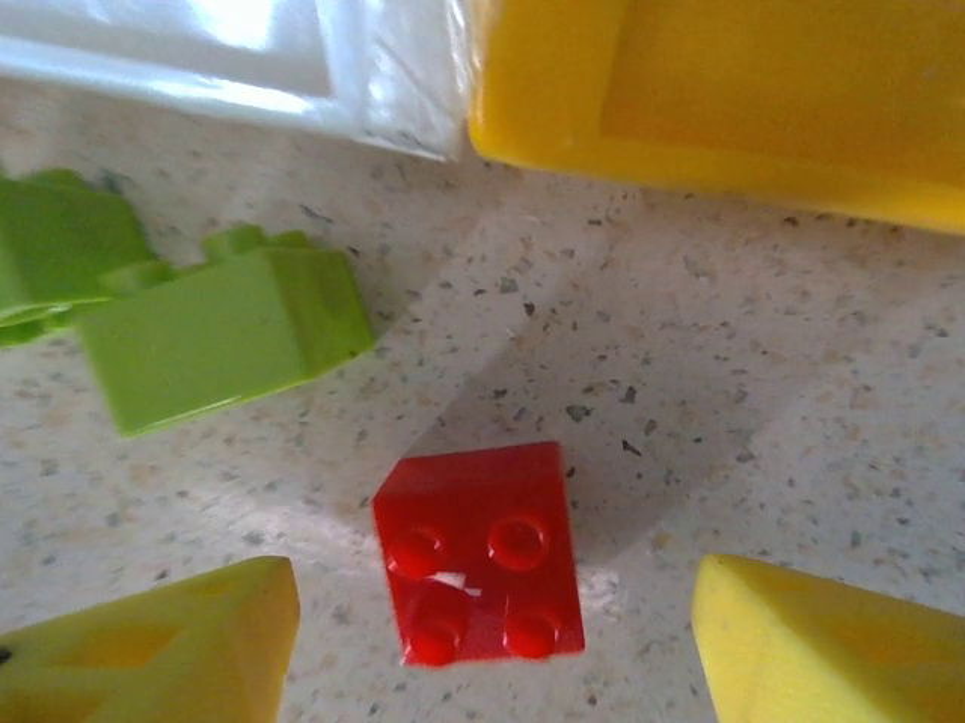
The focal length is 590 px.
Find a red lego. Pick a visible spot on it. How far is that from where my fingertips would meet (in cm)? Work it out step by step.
Where the fingertips would meet: at (493, 586), depth ≈ 9.3 cm
Red lego: at (483, 573), depth ≈ 9.5 cm
Ahead = object depth - fingertip depth = 9.5 - 9.3 = 0.2 cm
Right of the fingertips ≈ -0.2 cm
Down from the fingertips ≈ -0.2 cm
Straight-line distance = √(ahead² + right² + down²) = √(0.2² + (-0.2)² + (-0.2)²) = 0.3 cm
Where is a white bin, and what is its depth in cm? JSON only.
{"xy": [226, 61], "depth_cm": 7.0}
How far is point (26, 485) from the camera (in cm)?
12.4
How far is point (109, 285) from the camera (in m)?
0.08
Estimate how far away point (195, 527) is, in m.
0.12
